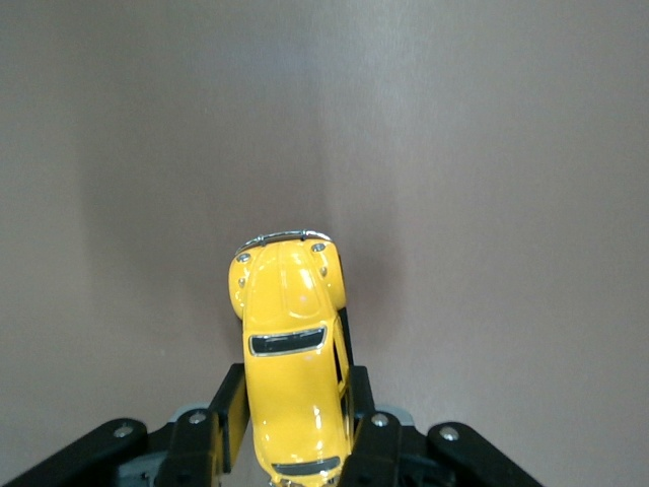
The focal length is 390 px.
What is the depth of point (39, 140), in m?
0.176
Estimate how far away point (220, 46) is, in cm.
17.3
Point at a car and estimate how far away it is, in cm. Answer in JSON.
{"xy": [285, 279], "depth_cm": 14.5}
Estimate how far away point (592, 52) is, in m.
0.172
